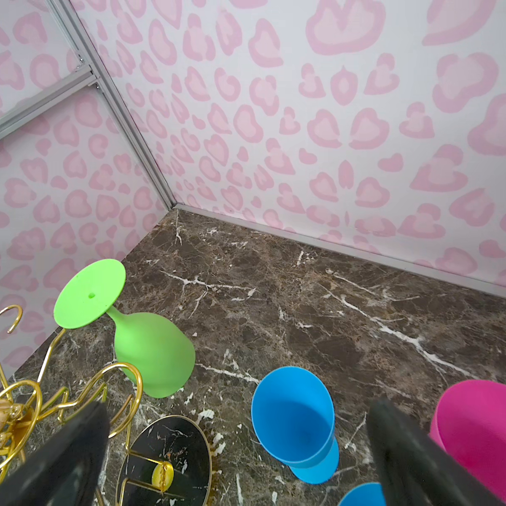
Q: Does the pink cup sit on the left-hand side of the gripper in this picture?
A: No.
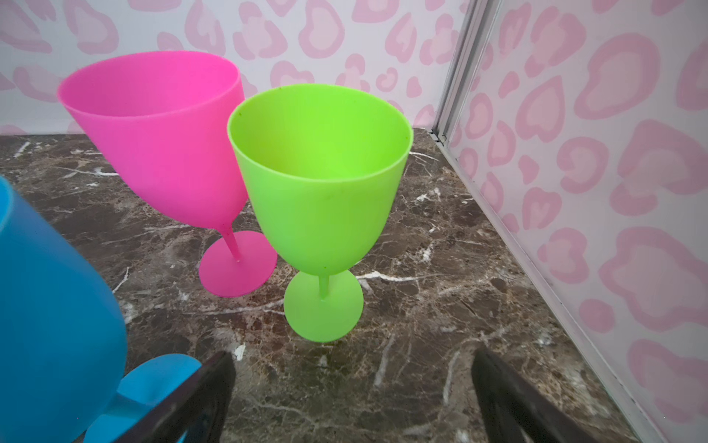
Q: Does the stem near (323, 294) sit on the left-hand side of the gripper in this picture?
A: Yes.
